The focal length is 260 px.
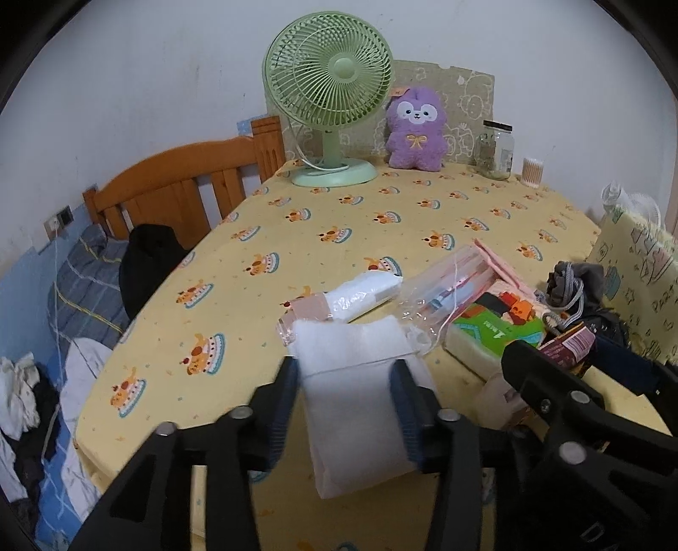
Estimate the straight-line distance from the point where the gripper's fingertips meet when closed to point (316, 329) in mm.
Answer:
22

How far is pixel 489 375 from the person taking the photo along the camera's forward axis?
133 millimetres

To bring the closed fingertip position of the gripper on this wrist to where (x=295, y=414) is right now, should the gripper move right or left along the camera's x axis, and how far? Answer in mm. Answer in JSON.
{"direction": "left", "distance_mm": 26}

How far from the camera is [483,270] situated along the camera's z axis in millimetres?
200

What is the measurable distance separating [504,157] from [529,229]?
0.946 ft

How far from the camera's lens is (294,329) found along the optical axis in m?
0.132

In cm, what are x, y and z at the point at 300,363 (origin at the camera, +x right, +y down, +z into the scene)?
(-1.9, 3.1, 11.9)

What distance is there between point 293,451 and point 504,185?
23.74 inches

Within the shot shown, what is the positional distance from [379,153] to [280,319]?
1.938ft

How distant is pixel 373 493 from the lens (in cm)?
9.8

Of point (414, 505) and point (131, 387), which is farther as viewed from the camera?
point (131, 387)

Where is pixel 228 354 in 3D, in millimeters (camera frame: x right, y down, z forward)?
(-81, 41, 170)

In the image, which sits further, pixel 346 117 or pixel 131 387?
pixel 346 117

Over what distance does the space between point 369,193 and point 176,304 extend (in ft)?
1.049

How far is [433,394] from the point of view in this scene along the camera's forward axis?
0.087 metres

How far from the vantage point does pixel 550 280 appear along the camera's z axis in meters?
0.179

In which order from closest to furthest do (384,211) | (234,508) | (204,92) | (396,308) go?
(234,508)
(396,308)
(384,211)
(204,92)

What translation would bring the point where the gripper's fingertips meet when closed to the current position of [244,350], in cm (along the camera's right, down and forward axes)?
(-6.8, 0.3, 4.2)

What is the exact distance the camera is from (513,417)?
93mm

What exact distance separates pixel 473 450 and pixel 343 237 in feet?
0.836

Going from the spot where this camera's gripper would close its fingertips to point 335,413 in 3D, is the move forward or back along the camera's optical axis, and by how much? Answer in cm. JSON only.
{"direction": "back", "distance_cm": 2.7}

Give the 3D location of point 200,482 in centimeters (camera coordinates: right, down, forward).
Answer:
(-7.6, 10.0, 9.8)

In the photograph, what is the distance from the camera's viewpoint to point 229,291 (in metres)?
0.224

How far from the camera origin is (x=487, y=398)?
10.9 cm

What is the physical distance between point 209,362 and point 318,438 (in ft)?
0.357

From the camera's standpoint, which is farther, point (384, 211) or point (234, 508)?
point (384, 211)

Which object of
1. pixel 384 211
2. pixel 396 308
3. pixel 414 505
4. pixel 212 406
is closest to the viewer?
pixel 414 505
